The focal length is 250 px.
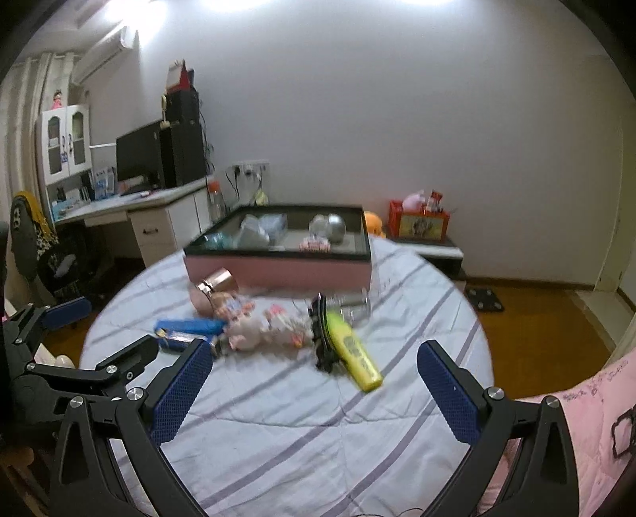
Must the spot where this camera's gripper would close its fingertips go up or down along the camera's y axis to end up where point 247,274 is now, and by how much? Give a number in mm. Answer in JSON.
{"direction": "up", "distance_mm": 34}

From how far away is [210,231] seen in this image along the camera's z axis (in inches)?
16.23

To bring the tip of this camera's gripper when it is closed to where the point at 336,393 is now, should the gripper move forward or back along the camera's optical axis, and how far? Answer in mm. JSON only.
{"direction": "forward", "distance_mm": 66}

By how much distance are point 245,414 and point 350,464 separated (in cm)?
9.4

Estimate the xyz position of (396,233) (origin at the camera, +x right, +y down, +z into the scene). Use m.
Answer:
(0.451, -0.213, 1.268)

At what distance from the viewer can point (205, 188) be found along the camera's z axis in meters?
1.313

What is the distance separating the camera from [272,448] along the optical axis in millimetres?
148

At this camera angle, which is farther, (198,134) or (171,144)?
(198,134)

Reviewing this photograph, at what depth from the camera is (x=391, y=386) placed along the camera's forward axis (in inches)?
7.69

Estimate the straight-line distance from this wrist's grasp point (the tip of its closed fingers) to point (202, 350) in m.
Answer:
0.060

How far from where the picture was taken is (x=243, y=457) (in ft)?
0.453

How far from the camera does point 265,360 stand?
230mm

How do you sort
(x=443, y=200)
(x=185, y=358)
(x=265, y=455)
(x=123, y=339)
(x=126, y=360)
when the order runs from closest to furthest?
(x=185, y=358) < (x=126, y=360) < (x=265, y=455) < (x=123, y=339) < (x=443, y=200)

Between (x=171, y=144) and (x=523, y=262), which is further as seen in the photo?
(x=523, y=262)

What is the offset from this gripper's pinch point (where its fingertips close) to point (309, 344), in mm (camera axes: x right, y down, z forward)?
(-5, 38, 121)

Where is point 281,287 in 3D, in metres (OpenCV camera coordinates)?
(-0.044, 0.021, 0.341)

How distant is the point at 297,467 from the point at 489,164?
1.736 meters

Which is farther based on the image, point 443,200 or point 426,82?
point 443,200

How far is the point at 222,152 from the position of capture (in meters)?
1.337

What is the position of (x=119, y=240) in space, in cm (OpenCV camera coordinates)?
(-189.6, -31.2, 184.1)

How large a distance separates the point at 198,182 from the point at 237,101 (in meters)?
0.556

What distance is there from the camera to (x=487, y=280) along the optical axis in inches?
59.97

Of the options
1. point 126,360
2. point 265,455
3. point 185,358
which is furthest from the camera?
point 265,455

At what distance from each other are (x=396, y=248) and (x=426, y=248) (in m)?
0.837

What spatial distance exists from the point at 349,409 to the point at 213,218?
4.823 feet

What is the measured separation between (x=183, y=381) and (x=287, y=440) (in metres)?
0.120

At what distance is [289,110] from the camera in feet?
3.866
